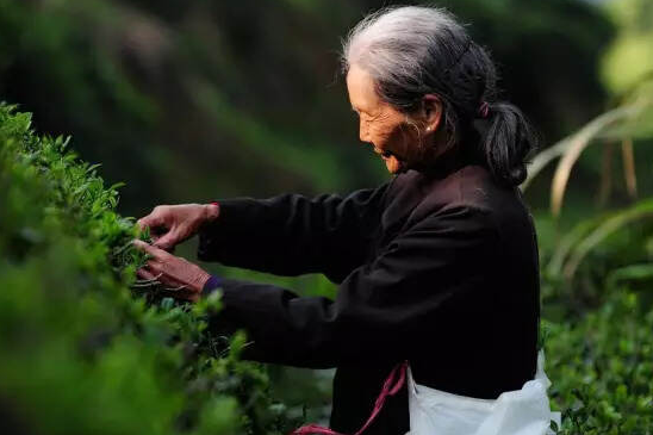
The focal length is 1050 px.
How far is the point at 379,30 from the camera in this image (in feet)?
8.44

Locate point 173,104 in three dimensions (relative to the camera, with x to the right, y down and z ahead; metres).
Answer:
(-1.70, -1.26, 11.67)

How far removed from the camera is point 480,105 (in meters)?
2.63

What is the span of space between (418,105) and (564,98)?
18258 mm

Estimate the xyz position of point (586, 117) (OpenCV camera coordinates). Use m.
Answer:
(4.99, -1.92, 20.12)

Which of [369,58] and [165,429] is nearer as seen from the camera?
[165,429]

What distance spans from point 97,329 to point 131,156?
762cm

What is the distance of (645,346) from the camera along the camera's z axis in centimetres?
392

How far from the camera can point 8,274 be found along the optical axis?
1.21 meters

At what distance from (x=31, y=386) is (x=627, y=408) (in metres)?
2.53

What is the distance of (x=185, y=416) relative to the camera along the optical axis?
160 cm

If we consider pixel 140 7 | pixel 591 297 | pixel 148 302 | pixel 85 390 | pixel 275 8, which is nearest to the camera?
pixel 85 390

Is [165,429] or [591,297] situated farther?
[591,297]

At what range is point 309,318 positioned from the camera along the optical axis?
230 centimetres

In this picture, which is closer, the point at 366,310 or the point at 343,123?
the point at 366,310

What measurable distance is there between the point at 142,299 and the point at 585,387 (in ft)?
6.01

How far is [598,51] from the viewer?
2069cm

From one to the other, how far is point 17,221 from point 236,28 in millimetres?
13068

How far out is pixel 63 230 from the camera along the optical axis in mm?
1773

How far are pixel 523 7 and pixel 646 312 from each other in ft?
54.6

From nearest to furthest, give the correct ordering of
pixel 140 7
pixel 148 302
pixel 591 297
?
pixel 148 302 < pixel 591 297 < pixel 140 7

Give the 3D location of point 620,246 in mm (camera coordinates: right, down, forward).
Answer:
(1399, 136, 5013)

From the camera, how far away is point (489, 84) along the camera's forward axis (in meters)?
2.68
